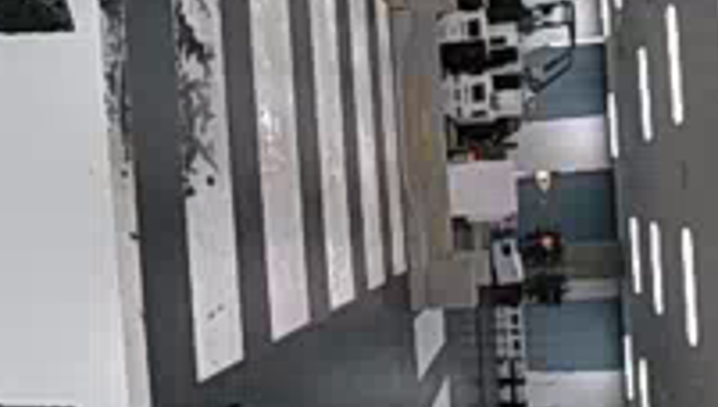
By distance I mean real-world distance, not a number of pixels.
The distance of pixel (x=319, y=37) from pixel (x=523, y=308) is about 19.3 ft.
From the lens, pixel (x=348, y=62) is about 16.4 ft away.
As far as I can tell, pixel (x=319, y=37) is 14.3 ft from the camera.
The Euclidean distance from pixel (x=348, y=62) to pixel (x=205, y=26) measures 7.3 ft.
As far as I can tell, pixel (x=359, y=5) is 17.8 ft from the camera.
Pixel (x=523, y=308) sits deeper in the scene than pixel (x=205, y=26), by 21.4 ft.
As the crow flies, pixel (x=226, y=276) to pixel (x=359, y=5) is 10.2 ft.
